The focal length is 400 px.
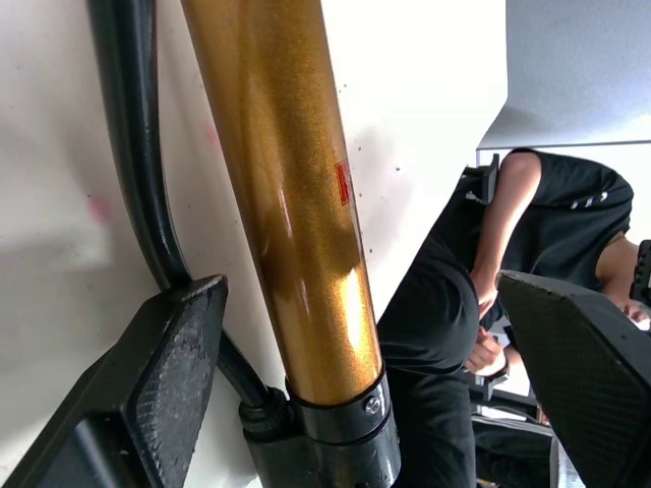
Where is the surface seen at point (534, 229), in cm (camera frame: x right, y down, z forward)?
(47.3, -2.9, 89.8)

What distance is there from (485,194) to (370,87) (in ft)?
2.49

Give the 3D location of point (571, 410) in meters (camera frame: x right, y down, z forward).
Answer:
(0.046, 0.032, 0.074)

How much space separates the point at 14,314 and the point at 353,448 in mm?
89

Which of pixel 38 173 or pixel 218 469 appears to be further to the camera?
pixel 218 469

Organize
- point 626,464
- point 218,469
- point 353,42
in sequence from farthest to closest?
1. point 353,42
2. point 218,469
3. point 626,464

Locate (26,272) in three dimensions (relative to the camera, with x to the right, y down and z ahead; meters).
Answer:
(-0.056, 0.006, 0.074)

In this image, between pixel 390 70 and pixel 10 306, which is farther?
pixel 390 70

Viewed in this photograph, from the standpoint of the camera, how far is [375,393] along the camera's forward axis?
11.3 centimetres

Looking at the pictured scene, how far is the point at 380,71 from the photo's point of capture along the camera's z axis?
0.19m

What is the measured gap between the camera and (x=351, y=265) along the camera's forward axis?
0.10 meters

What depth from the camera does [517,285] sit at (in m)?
0.10

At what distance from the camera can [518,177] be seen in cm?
84.9

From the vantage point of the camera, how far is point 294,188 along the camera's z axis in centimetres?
9.0

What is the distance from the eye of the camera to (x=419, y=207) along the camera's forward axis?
24.9 cm

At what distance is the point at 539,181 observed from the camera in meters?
0.86

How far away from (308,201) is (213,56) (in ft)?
0.12

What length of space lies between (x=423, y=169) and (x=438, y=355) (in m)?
0.40

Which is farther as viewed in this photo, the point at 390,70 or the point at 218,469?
the point at 390,70

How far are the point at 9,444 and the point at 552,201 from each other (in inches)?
39.26

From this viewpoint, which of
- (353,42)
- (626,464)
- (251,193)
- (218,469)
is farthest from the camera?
(353,42)

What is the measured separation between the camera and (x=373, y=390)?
112 millimetres

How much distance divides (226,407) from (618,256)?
3.411 feet
